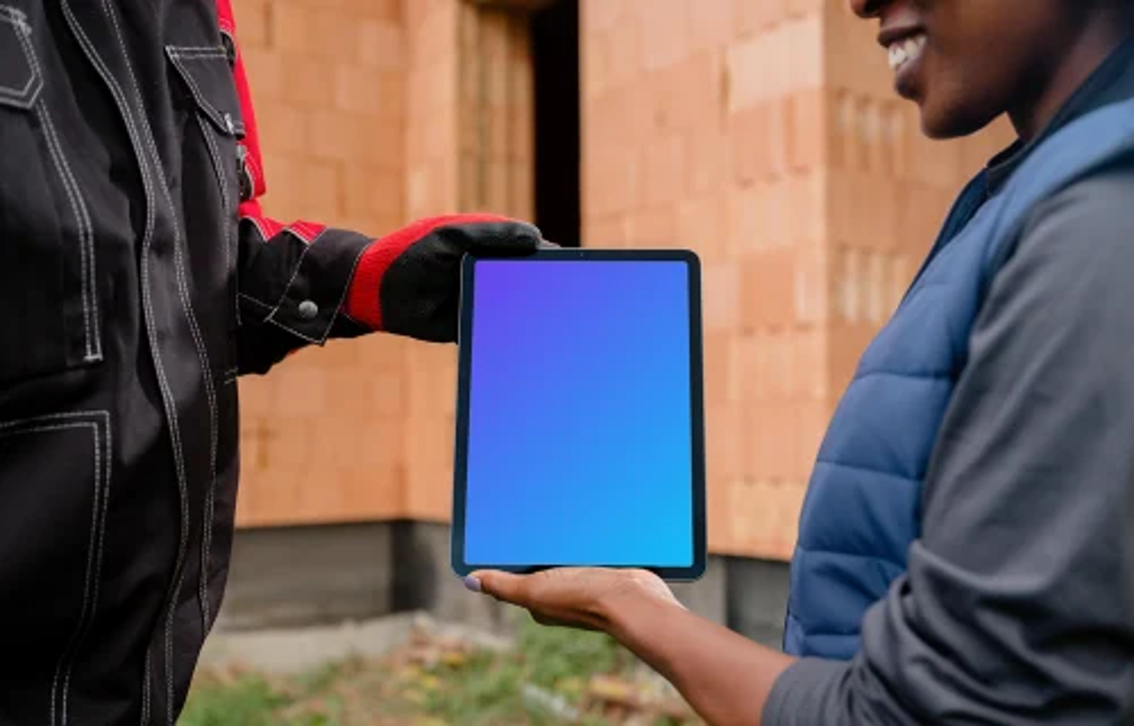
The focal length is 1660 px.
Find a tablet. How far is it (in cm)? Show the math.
Pixel: (581, 414)
Opposite edges: (577, 566), (584, 250)
Apparent size = sqrt((584 - 577)^2 + (566 - 250)^2) = 316 px
True size ≈ 23.5 cm
Depth = focal length * true size / apparent size = 1660 * 23.5 / 316 = 123.4 cm
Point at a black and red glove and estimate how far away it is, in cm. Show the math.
Pixel: (429, 273)
Opposite edges: (350, 316), (525, 223)
Apparent size = sqrt((525 - 350)^2 + (316 - 223)^2) = 198 px
True size ≈ 16.1 cm
Depth = focal length * true size / apparent size = 1660 * 16.1 / 198 = 135.0 cm
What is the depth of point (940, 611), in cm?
93.8
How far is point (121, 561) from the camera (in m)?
1.20
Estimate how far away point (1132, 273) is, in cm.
91.6
